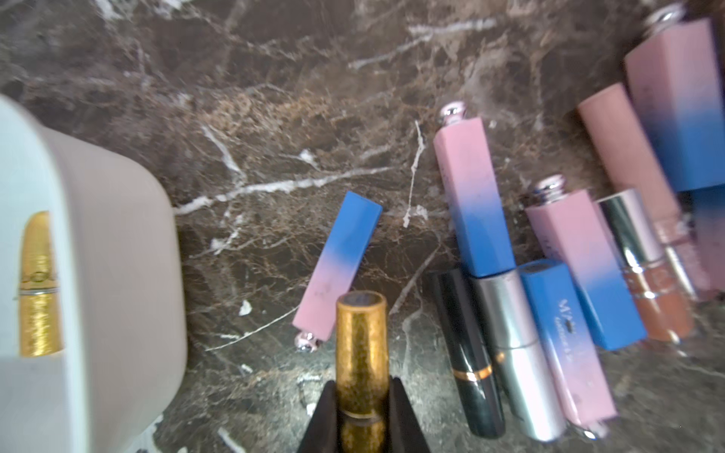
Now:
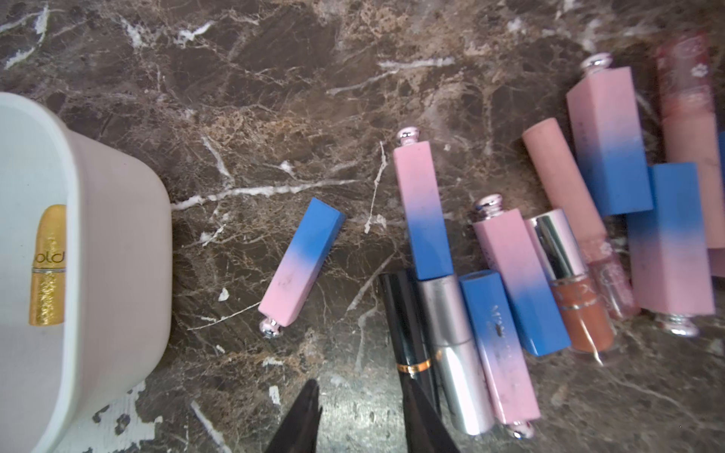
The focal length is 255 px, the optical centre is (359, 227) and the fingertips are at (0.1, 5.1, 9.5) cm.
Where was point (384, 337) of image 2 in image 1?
[432, 340]
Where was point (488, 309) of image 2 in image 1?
[556, 304]
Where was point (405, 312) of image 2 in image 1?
[461, 313]
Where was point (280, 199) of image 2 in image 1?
[303, 195]
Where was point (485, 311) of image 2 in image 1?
[552, 307]
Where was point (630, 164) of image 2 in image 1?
[709, 133]
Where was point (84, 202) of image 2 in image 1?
[72, 212]
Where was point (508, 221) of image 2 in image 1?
[574, 205]
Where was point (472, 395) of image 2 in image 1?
[543, 398]
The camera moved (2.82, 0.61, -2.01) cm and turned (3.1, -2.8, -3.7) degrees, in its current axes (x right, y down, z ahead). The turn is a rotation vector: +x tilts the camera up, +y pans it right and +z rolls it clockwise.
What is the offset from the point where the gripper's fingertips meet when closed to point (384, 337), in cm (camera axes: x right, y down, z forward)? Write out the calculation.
Match in image 1: (432, 340)
Lens distortion: small
Corrected for the turn = (432, 340) rotated by (-3.1, 2.8, 3.7) degrees = (440, 364)
Shift in x = 440 - 384 = 56 px
Pixels from centre = 440 - 359 = 81 px
Depth = (focal length · move right - pixels from centre · move ahead) / shift = (255 · 2.82 - 81 · (-2.01)) / 56 = (719.1 - (-162.81)) / 56 = 881.91 / 56 = 15.7 cm
Right of the camera ≈ 1.5 cm
Down from the camera ≈ 6.4 cm
From the fingertips = (right, down, depth) - fingertips = (1.5, 6.4, 15.7) - (0.1, 5.1, 9.5) = (1.4, 1.3, 6.2) cm
Is that point where the fingertips would close? no
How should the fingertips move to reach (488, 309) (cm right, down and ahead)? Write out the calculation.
Match in image 1: (556, 304)
Lens distortion: small
Corrected for the turn = (556, 304) rotated by (-3.1, 2.8, 3.7) degrees = (575, 337)
Shift in x = 575 - 488 = 87 px
Pixels from centre = 575 - 359 = 216 px
Depth = (focal length · move right - pixels from centre · move ahead) / shift = (255 · 2.82 - 216 · (-2.01)) / 87 = (719.1 - (-434.16)) / 87 = 1153.26 / 87 = 13.3 cm
Right of the camera ≈ 6.8 cm
Down from the camera ≈ 4.0 cm
From the fingertips = (right, down, depth) - fingertips = (6.8, 4.0, 13.3) - (0.1, 5.1, 9.5) = (6.7, -1.1, 3.8) cm
Is that point where the fingertips would close? no
